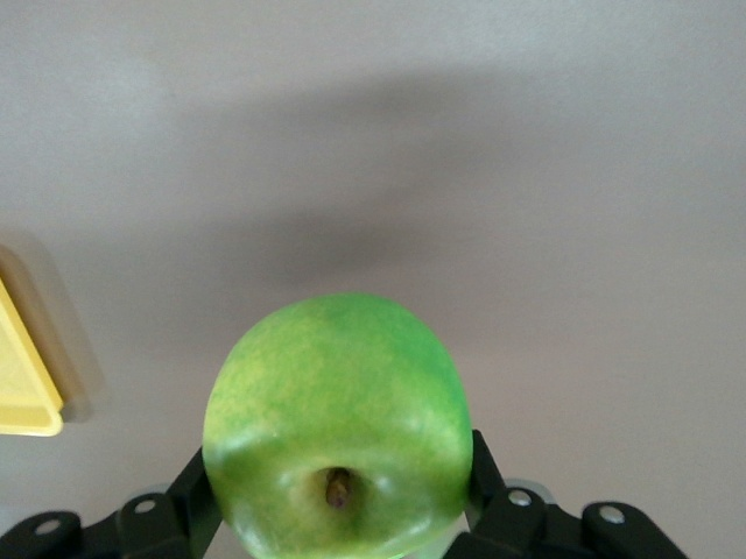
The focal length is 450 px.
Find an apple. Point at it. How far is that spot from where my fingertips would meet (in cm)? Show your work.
Where the fingertips would meet: at (346, 445), depth ≈ 16.4 cm
Apple: at (338, 436), depth ≈ 10.9 cm
Ahead = object depth − fingertip depth = 10.9 − 16.4 = -5.5 cm
Right of the fingertips ≈ 0.2 cm
Down from the fingertips ≈ -2.2 cm
Total distance = √(ahead² + right² + down²) = √((-5.5)² + 0.2² + (-2.2)²) = 5.9 cm
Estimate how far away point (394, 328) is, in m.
0.13
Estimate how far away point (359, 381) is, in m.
0.11
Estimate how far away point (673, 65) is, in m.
0.32
